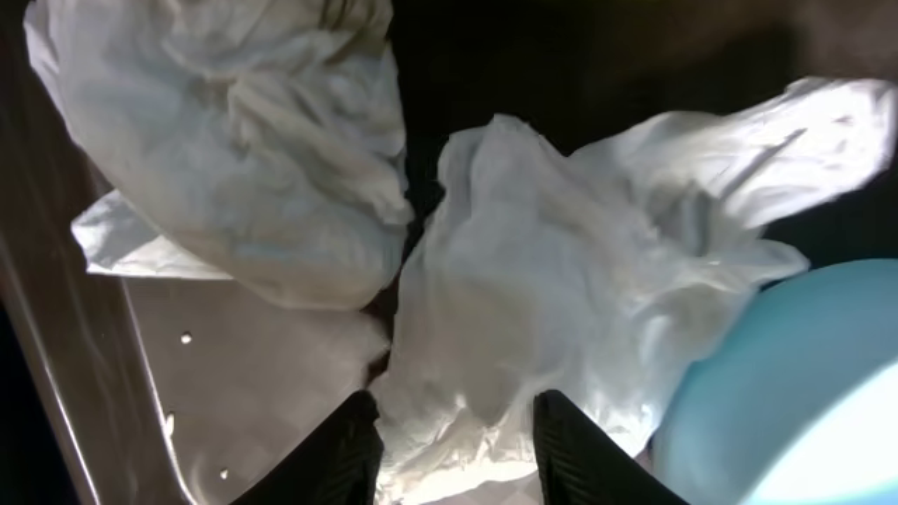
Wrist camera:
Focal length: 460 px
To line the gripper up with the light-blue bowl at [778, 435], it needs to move 2 in to the right.
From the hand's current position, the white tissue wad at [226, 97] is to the left.
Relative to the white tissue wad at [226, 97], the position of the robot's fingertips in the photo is lower.
